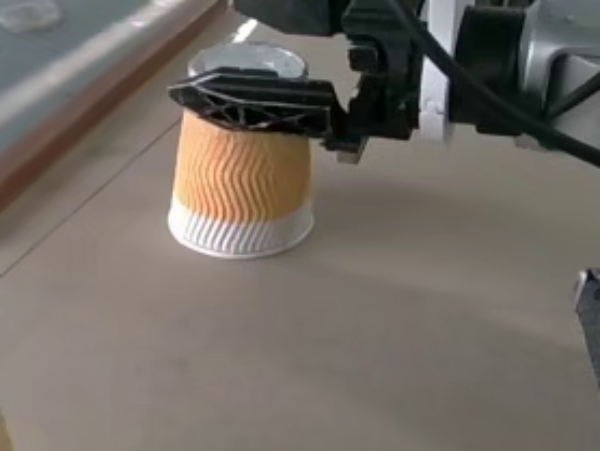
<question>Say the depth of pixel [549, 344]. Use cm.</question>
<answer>38 cm</answer>
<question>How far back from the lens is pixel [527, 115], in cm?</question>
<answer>32 cm</answer>
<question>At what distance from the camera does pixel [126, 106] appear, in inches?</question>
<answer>22 in</answer>
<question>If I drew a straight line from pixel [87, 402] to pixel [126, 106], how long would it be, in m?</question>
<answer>0.28 m</answer>
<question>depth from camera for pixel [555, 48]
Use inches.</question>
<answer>12 in</answer>
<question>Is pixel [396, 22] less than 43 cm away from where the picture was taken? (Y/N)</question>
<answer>Y</answer>
